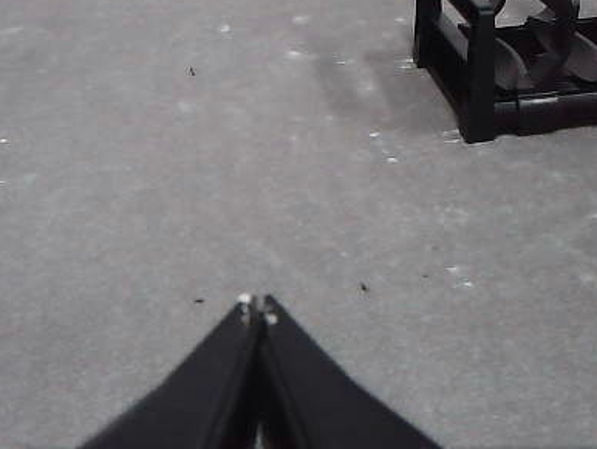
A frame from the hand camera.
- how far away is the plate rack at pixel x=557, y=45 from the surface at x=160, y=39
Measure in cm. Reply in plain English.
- Roughly 30.3 cm.
